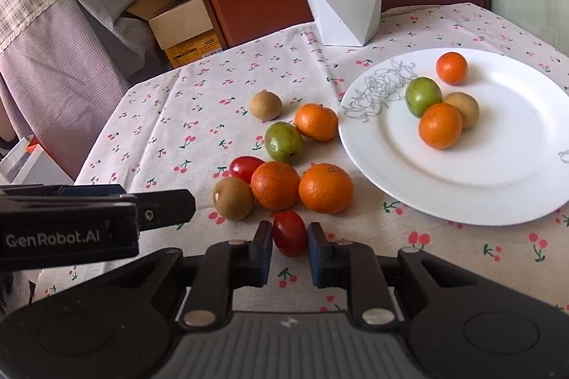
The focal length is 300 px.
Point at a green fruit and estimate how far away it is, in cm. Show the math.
Position in the image: (283, 141)
Opposite edges: (269, 126), (296, 158)
Apparent size = √((296 - 269)² + (158 - 126)²) = 42 px
Actual size ≈ 3.2 cm
Depth = focal length × actual size / apparent size = 300 × 3.2 / 42 = 22.9 cm
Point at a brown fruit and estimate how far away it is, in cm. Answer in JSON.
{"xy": [233, 198], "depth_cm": 18.3}
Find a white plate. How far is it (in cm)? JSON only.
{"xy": [537, 185], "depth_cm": 14.0}
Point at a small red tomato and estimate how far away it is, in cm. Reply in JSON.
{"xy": [290, 232], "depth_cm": 13.8}
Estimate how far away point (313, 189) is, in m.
0.17
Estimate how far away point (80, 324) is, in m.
0.04
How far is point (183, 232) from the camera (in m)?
0.20
